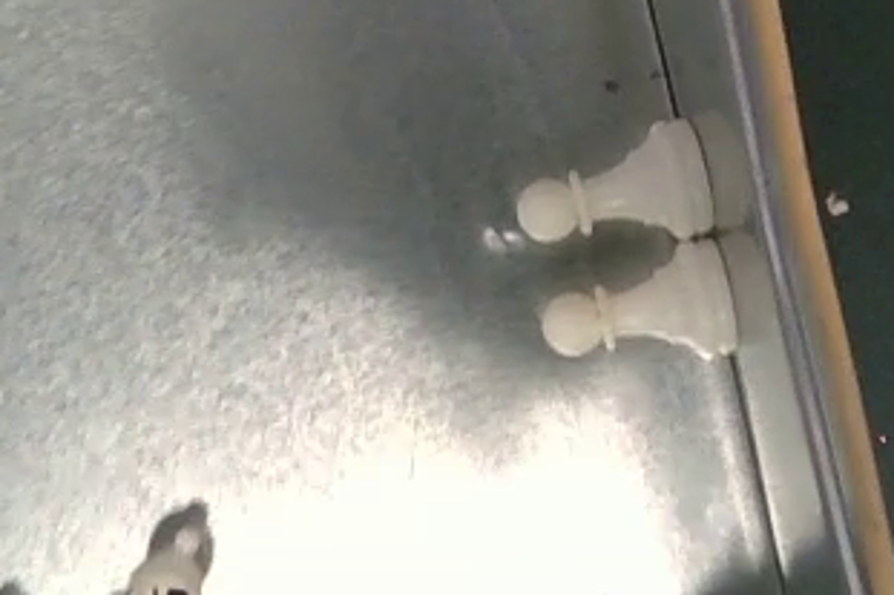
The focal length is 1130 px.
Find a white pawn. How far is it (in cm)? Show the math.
Location: (656, 185)
Endpoints: (543, 244), (706, 166)
Size in pixels = √((706 - 543)² + (244 - 166)²) = 181 px
Actual size ≈ 2.5 cm
Depth = focal length · actual size / size in pixels = 1130 · 2.5 / 181 = 15.6 cm
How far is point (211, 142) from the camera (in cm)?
16.2
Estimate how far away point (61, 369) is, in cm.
16.5
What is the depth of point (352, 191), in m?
0.161
